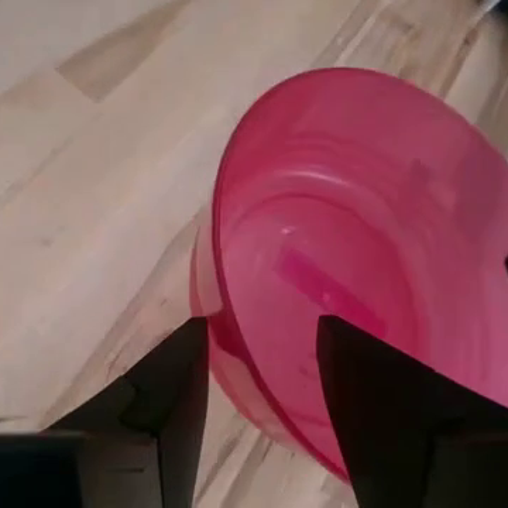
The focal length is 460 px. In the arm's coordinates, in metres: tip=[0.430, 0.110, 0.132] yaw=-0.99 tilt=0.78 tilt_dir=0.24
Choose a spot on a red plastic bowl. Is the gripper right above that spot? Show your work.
Red plastic bowl: pixel (376, 212)
Where the gripper would land: (161, 388)
Offset right in the image ≈ 0.053 m
Offset up in the image ≈ 0.051 m
Image right, in the arm's axes = (cos(yaw), sin(yaw)) = (cos(-0.99), sin(-0.99)) = (0.549, -0.836)
Image up, in the arm's axes = (-sin(yaw), cos(yaw)) = (0.836, 0.549)
Move = offset right × image right + offset up × image up = 0.053 × (0.549, -0.836) + 0.051 × (0.836, 0.549) = (0.072, -0.016) m
New position = tip + move = (0.430, 0.110) + (0.072, -0.016) = (0.502, 0.094) m
Length of the move = √(0.072² + (-0.016)²) = 0.074 m
Lined up (within 0.02 m)? 0.074 ≥ 0.02, so no
